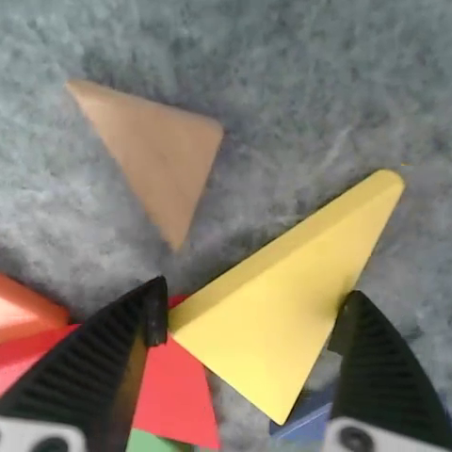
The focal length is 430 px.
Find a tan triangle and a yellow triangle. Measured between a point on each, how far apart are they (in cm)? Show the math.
Tan triangle: at (153, 151), depth ~ 9.6 cm
Yellow triangle: at (295, 282), depth ~ 10.7 cm
Offset in the image plane ~ 4.7 cm
Depth offset = 10.7 - 9.6 = 1.1 cm
Straight-line distance = sqrt(offset in the image plane**2 + depth offset**2) = sqrt(4.7**2 + 1.1**2) = 4.8 cm
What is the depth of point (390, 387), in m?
0.085
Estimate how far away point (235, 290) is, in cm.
10.7
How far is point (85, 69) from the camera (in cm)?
9.6
